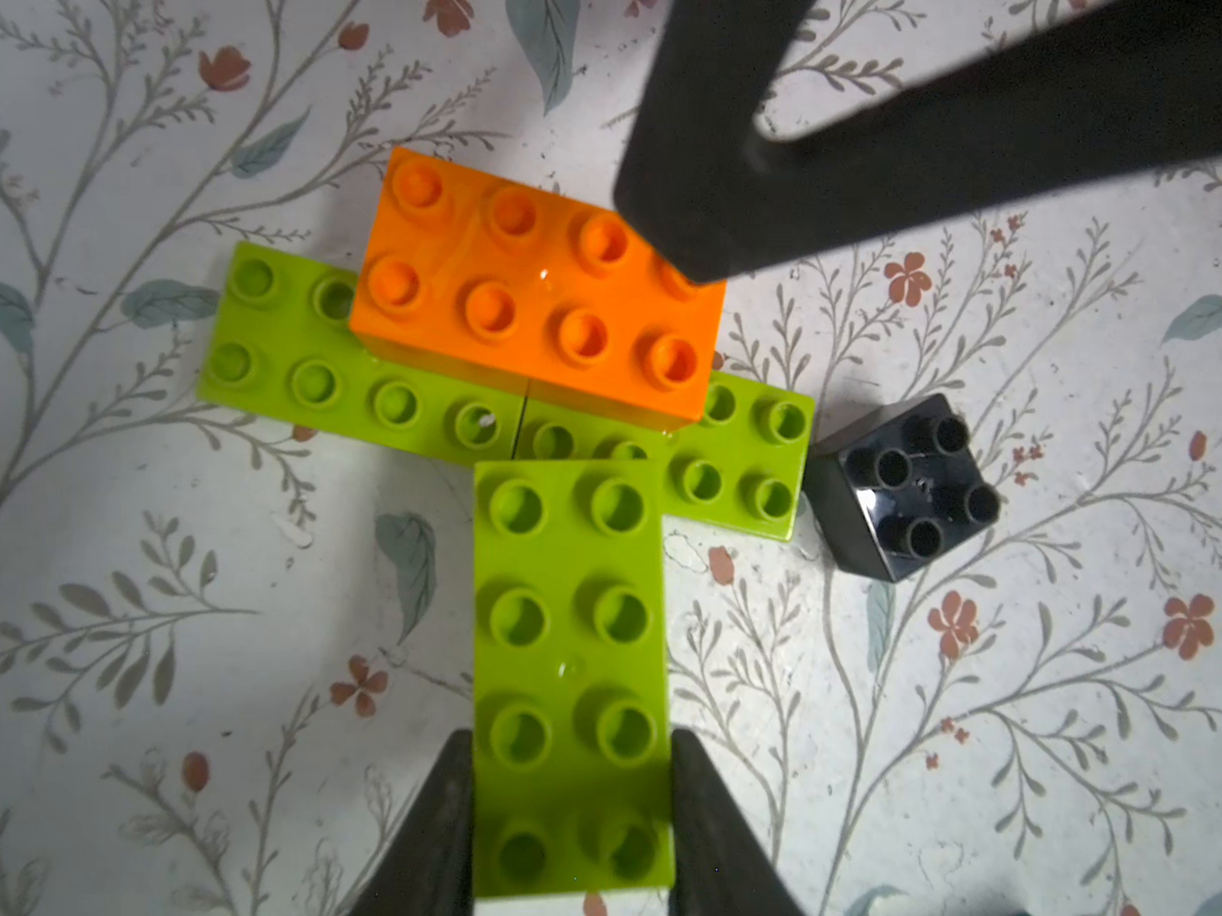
Prompt: Is the orange lego brick at pixel (512,286) narrower than 3 inches or not? Write 1 for yes and 0 for no.
Response: 1

Prompt: Where the orange lego brick at pixel (512,286) currently is, that's where the lime green lego brick at pixel (568,535) should go; what's the move in the camera's left/right, up/down and forward/back directions? Report lengths in inches.
Response: 0.4 to the left, 1.6 up and 0.3 forward

